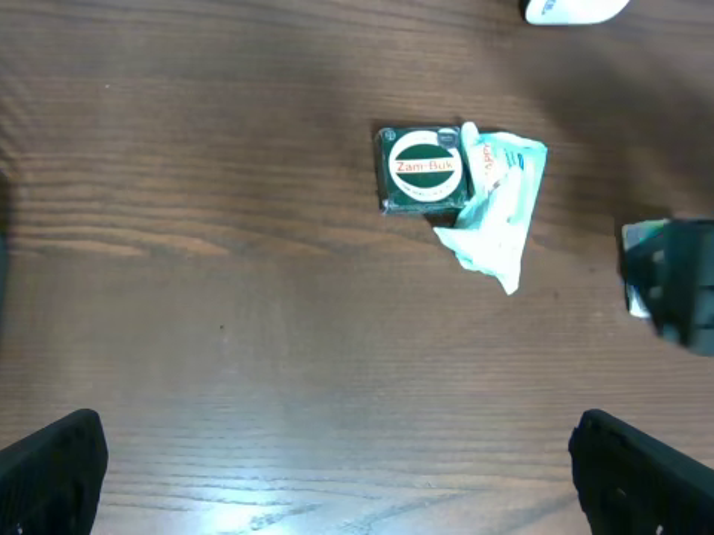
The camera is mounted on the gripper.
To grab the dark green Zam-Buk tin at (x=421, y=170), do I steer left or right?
Right
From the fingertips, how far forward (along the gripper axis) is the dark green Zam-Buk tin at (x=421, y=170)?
287 mm
